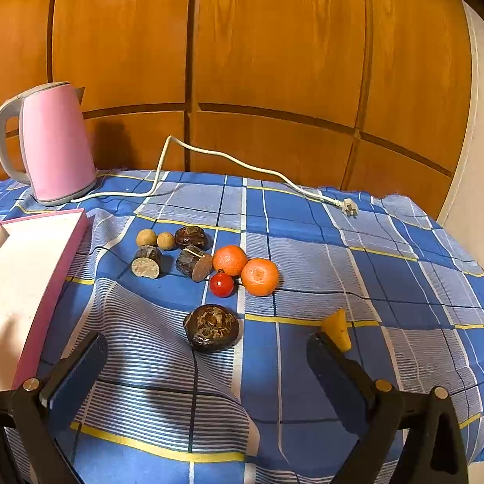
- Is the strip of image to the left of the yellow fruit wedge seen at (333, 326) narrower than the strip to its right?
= no
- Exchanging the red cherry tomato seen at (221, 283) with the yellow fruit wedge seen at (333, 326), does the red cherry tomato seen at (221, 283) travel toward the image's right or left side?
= right
